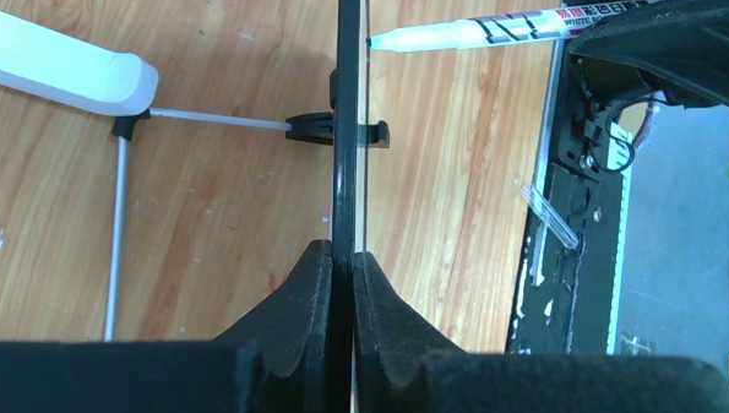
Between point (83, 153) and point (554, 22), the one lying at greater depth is point (83, 153).
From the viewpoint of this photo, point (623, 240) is 52.0 centimeters away.
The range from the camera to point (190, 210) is 30.0 centimeters.
